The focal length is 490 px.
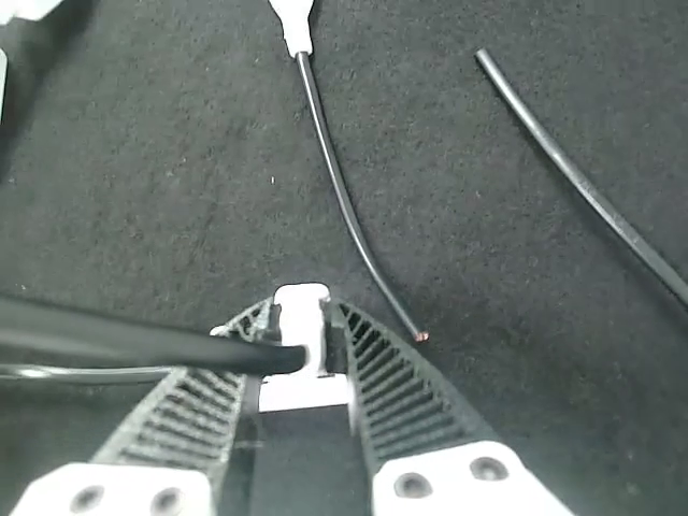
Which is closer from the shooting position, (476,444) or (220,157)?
(476,444)

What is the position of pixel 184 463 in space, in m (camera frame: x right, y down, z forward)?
(-0.025, 0.035, 0.080)

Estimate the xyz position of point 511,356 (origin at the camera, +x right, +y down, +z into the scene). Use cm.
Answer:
(5.9, 3.6, 16.5)

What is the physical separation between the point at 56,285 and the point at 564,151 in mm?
200

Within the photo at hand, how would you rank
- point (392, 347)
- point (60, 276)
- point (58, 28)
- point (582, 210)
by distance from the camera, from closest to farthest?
point (392, 347) → point (582, 210) → point (60, 276) → point (58, 28)

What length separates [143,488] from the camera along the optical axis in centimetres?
7.3

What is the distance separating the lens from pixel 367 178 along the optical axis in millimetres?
185

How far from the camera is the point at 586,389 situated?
16.0 centimetres

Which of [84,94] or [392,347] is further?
[84,94]

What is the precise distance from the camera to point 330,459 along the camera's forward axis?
16.6cm

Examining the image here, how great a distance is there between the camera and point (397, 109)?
18.9cm

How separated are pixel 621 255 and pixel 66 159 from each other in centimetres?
21.7

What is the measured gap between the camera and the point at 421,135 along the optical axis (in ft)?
0.61

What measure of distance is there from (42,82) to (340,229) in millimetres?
149

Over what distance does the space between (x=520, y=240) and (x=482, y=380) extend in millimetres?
51

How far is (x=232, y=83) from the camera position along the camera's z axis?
0.660 ft

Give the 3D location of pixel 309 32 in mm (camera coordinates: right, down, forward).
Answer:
(-12, -89, 200)

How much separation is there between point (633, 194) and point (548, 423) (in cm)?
8.4

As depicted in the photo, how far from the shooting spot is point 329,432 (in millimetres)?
168

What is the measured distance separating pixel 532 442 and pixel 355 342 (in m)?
0.09

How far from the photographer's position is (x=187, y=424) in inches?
3.44

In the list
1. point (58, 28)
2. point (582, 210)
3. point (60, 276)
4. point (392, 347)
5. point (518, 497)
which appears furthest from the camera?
point (58, 28)

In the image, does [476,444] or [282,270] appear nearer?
[476,444]
